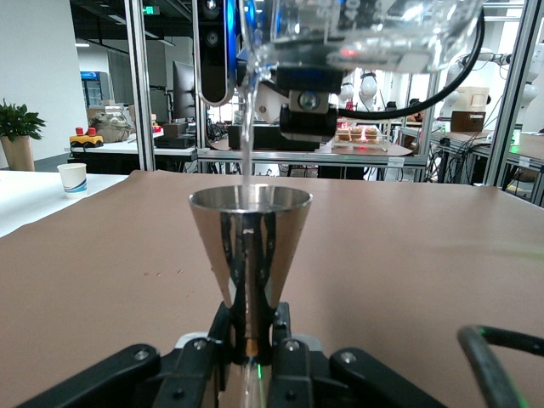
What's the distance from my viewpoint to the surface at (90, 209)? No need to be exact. About 76 cm.
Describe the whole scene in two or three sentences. In the foreground, black gripper fingers hold a polished metal cup over a brown-covered table as clear liquid streams down into it from a transparent vessel. A paper cup sits on a white surface to the left, with a potted plant farther back. Behind are metal-framed workstations with cables and assorted equipment in what looks like a robotics lab.
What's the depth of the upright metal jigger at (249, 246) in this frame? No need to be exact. About 10 cm.
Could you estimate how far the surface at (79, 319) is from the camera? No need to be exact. About 39 cm.
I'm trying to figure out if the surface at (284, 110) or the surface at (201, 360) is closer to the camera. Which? The surface at (201, 360).
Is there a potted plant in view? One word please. Yes
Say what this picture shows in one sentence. A gripper holds a shiny metal jigger upright while clear liquid pours into it from a transparent container above a brown-covered table.
